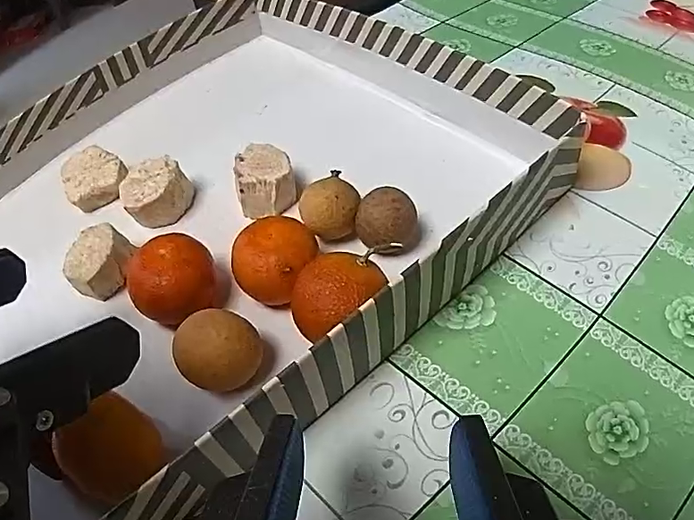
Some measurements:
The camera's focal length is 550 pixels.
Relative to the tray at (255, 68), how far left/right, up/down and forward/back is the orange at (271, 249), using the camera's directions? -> Right 3.2cm, down 11.6cm and back 11.6cm.
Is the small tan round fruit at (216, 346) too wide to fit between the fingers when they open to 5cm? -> Nope.
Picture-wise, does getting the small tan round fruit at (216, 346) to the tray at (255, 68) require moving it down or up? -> Up.
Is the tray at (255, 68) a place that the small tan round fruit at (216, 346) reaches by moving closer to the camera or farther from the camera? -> Farther.
